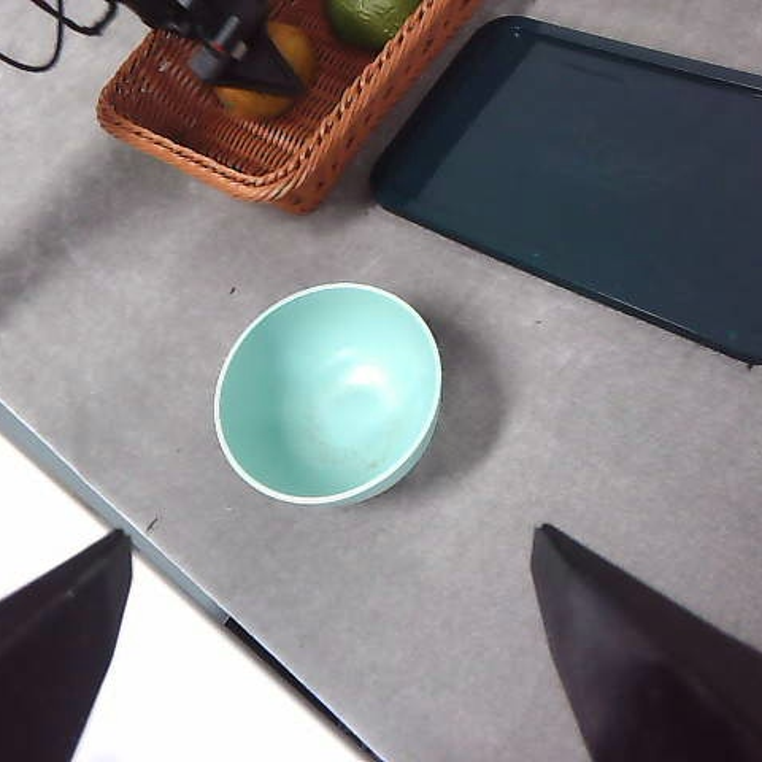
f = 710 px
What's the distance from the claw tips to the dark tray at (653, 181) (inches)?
About 14 inches.
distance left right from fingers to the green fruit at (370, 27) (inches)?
1 inch right.
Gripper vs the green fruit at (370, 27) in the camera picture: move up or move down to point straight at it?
Up.
